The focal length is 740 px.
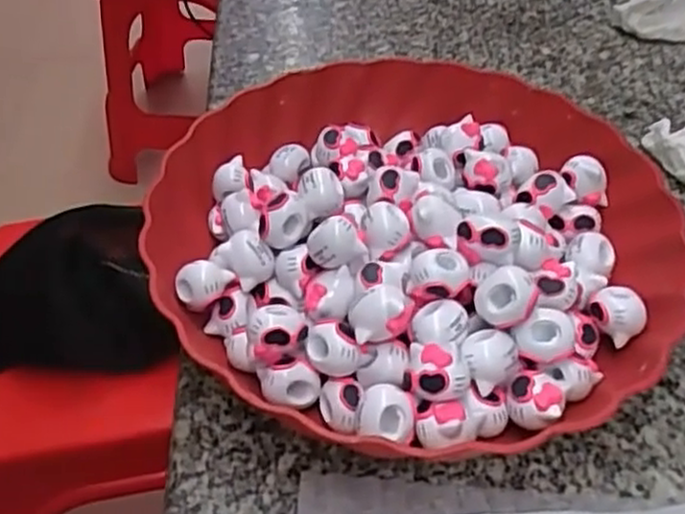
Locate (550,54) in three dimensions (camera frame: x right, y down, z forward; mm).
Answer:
(151, -149, 547)

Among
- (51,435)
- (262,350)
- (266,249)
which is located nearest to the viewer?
(262,350)

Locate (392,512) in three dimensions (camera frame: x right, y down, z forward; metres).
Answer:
(0.019, 0.099, 0.300)

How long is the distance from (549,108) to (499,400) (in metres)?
0.18

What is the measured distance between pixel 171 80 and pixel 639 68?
1637mm

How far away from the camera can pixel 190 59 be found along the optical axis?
194.0cm

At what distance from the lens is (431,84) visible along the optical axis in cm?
44.2

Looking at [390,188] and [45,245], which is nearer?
[390,188]

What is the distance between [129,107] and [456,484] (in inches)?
58.30

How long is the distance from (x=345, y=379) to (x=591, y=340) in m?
0.11

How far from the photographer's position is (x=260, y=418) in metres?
0.33

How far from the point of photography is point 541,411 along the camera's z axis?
0.992 feet

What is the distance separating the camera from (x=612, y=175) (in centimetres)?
39.8

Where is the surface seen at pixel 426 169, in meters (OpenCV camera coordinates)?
(0.043, -0.046, 0.389)

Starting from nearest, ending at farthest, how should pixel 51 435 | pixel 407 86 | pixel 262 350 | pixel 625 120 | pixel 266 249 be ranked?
pixel 262 350 < pixel 266 249 < pixel 407 86 < pixel 625 120 < pixel 51 435

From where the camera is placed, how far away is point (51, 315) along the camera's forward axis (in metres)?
0.66

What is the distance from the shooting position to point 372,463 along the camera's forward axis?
1.039 feet

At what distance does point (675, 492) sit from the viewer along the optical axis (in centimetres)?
31.6

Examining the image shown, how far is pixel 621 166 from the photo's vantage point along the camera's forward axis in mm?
394

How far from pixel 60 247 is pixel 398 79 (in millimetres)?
380

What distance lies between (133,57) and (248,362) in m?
1.69

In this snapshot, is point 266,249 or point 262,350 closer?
point 262,350

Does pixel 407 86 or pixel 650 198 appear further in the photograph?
pixel 407 86
